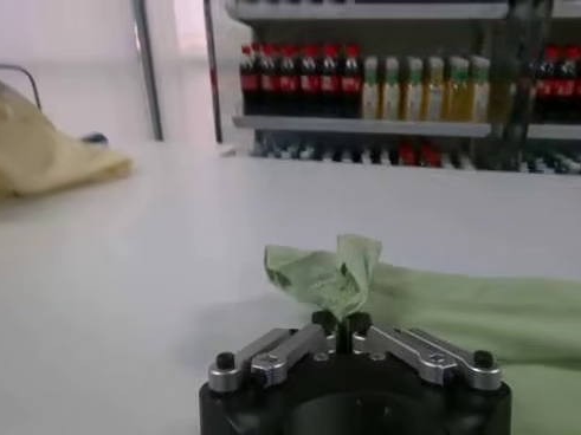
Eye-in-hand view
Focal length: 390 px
**Question:** what is distance of the spot at pixel (55, 171) to the camera
Report lengths in cm. Number only.
**Answer:** 50.6

**Question:** Distance from the spot at pixel (243, 310) to the spot at pixel (197, 203), in cm? Number only.
**Answer:** 21.6

**Question:** Which sits closer to the camera, the spot at pixel (324, 27) or the spot at pixel (243, 310), in this frame?
**Answer:** spot at pixel (243, 310)

**Question:** how far away is the spot at pixel (55, 171) from the spot at pixel (466, 304)
Report lengths in cm. Number only.
**Answer:** 49.5

**Question:** Answer this for the image: the spot at pixel (1, 311) closer to the camera than the spot at pixel (197, 203)?
**Answer:** Yes

